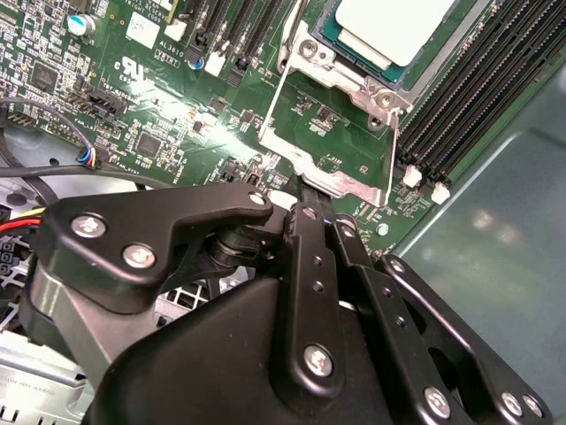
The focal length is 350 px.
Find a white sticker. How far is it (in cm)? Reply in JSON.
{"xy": [142, 30], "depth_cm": 16.5}
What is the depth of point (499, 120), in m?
0.186
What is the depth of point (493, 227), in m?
0.171
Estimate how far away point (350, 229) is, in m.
0.133
